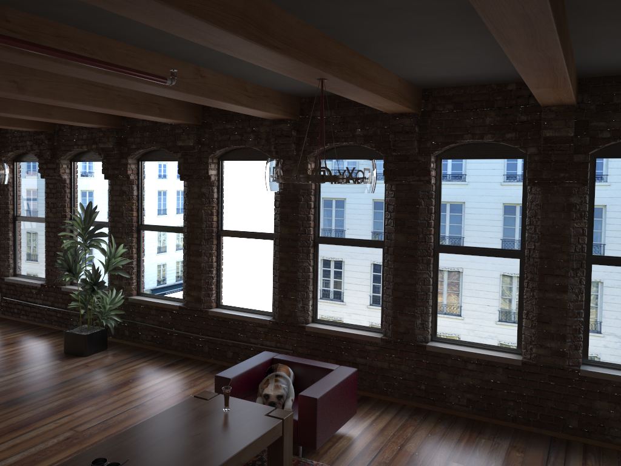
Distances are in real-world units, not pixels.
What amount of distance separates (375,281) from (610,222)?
247cm

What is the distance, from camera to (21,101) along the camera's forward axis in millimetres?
6371

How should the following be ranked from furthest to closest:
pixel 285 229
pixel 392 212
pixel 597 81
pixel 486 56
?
pixel 285 229
pixel 392 212
pixel 597 81
pixel 486 56

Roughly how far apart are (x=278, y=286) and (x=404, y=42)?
365 centimetres

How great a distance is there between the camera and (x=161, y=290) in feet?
25.4

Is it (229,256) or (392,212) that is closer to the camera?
(392,212)

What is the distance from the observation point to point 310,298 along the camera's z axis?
6.50m

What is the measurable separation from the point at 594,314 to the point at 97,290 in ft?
19.3

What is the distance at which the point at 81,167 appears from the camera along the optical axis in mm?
8489

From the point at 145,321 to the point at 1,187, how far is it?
386cm

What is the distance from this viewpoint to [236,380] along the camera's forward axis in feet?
16.3

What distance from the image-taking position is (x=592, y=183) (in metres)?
5.09

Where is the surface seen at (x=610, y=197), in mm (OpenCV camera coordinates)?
(2826, -100, 5052)

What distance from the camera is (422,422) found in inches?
213

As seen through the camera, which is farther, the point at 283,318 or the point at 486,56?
the point at 283,318

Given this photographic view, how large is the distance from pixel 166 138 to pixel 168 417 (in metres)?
4.16

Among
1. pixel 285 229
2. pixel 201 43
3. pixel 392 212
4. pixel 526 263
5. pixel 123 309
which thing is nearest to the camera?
pixel 201 43

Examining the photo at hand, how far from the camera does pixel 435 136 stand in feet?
18.3

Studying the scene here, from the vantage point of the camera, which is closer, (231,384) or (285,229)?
(231,384)

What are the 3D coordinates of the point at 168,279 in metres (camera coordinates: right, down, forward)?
(-2.02, 1.02, 7.66)

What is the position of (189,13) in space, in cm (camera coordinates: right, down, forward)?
(-55, -88, 245)

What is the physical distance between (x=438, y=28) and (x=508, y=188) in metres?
2.51

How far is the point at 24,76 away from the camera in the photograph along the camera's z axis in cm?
485
